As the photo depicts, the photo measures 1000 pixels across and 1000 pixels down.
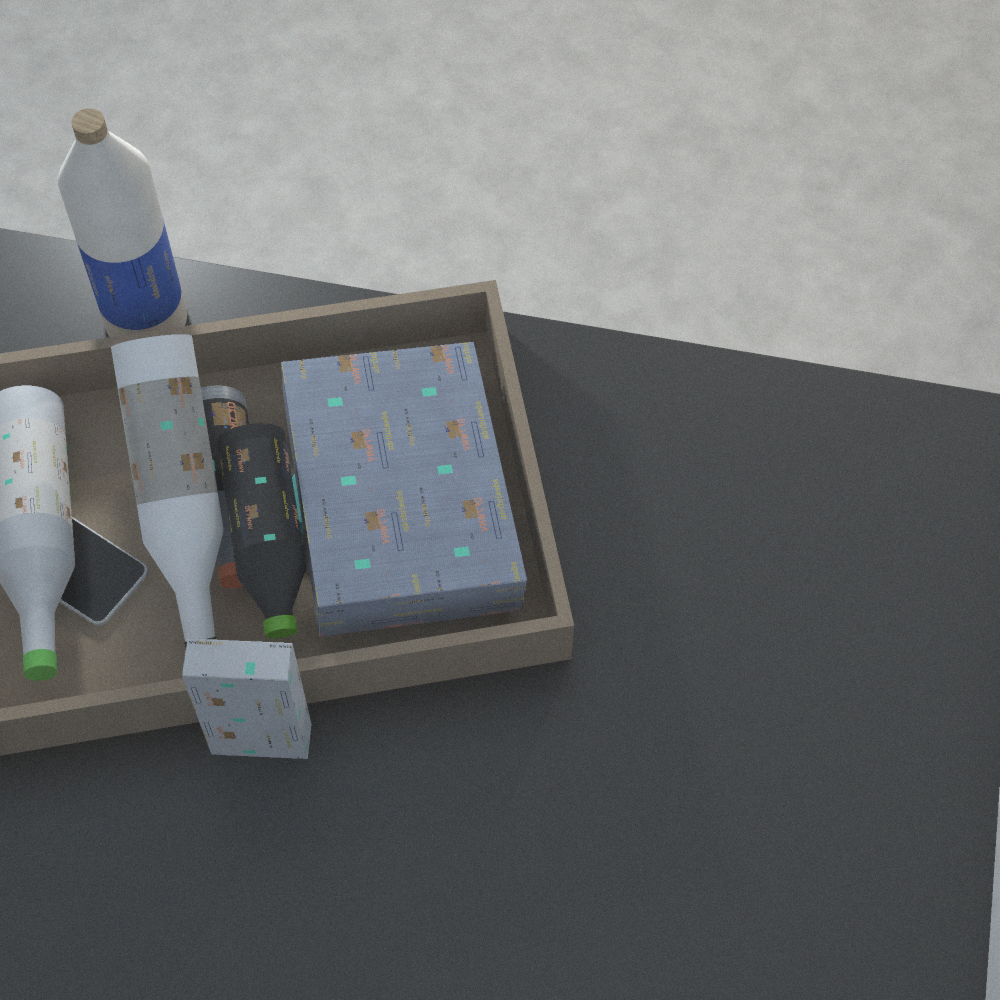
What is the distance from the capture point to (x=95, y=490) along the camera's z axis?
5.899ft

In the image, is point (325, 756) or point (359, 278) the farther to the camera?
point (359, 278)

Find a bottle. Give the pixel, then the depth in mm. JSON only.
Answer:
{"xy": [263, 521], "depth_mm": 1653}

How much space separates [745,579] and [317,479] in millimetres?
430

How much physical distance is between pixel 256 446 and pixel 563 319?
1.341 meters

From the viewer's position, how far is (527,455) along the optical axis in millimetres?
1735

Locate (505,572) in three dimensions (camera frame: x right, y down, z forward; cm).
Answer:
(0.5, 6.7, 166.0)

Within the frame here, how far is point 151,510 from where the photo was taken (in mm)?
1650

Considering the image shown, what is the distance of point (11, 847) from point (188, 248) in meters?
1.590

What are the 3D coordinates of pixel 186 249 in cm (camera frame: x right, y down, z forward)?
(-53.1, -42.4, 302.2)

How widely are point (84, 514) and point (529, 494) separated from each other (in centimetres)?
44.8

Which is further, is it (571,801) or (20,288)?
(20,288)

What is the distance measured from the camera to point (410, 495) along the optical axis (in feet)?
5.576

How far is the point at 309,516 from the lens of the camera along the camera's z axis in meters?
1.679

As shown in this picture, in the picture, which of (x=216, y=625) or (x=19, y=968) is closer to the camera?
(x=19, y=968)

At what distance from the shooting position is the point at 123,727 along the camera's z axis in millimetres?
1658

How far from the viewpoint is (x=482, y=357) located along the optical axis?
6.161ft

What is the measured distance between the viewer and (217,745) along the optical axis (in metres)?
1.641
